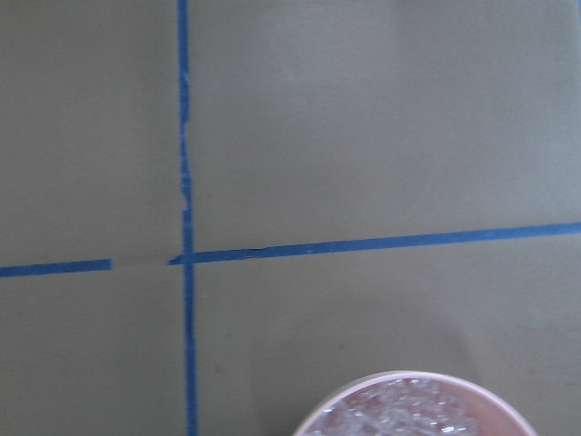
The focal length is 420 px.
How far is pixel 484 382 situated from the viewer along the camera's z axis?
384 mm

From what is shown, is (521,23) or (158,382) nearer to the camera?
(158,382)

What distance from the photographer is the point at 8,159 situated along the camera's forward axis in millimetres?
393

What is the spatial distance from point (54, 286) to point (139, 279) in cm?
7.7

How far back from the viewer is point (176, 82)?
1.316ft

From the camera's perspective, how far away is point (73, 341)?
0.381 m

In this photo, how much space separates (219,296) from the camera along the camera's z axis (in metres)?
0.386

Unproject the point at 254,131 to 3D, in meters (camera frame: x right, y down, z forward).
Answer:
(-0.035, -0.081, 0.398)

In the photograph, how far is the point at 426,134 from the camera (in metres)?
0.401

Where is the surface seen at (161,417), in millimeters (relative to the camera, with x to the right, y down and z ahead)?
(-117, 180, 377)

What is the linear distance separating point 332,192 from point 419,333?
153 millimetres

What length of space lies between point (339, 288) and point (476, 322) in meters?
0.130

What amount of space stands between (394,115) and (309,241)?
14.5 centimetres

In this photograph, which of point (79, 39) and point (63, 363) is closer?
point (63, 363)

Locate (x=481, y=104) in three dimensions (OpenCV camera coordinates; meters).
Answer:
(0.183, -0.109, 0.405)

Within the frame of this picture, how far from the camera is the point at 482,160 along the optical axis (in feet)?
1.314

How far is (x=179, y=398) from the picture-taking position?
37.8 cm

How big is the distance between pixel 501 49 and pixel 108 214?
41.0cm

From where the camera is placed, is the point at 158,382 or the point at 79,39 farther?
the point at 79,39

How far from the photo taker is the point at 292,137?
0.399m

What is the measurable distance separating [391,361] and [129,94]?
1.150 feet
